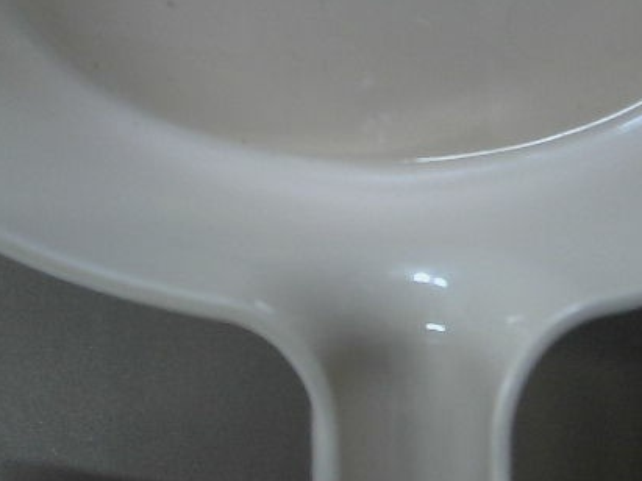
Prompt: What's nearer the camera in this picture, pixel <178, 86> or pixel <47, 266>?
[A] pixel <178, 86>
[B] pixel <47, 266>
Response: [B]

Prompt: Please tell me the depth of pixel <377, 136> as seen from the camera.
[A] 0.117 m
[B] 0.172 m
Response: [B]

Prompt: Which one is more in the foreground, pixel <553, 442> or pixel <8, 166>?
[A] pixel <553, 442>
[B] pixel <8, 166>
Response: [B]

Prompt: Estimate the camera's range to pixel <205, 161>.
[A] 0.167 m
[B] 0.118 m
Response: [A]

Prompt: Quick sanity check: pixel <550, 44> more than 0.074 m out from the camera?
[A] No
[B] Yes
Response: [B]

